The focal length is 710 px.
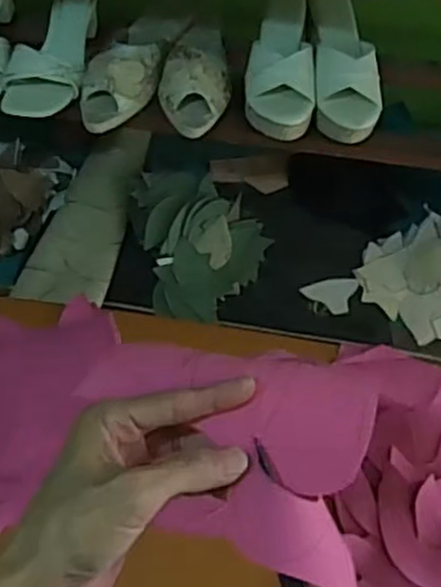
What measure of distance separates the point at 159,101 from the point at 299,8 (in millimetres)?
222

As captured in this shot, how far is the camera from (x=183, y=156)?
3.786ft

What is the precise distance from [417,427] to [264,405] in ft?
1.515

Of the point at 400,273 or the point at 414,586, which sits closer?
the point at 414,586

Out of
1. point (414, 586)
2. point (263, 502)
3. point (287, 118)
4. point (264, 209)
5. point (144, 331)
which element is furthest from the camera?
point (264, 209)

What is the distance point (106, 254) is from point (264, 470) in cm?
64.9

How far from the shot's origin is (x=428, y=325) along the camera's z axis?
3.338 ft

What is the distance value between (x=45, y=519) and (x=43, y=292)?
634 mm

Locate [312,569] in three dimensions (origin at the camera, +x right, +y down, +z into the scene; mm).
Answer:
(46, 141, 387)

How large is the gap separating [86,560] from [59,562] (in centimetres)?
1.3

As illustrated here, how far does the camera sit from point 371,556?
0.750m

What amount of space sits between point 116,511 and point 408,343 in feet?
2.413

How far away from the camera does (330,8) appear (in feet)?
2.950

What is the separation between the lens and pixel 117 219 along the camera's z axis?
1020mm

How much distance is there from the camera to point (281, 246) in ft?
3.816

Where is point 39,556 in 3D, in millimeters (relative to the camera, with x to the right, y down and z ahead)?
(-86, 123, 343)

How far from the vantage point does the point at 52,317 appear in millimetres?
872

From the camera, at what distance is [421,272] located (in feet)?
3.375

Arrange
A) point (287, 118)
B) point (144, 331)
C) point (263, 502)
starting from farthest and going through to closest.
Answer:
point (144, 331)
point (287, 118)
point (263, 502)

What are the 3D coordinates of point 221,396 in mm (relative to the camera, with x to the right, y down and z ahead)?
(0, 56, 401)

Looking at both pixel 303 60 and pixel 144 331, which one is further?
pixel 144 331

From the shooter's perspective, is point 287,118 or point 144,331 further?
point 144,331

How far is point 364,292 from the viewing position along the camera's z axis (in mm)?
1037
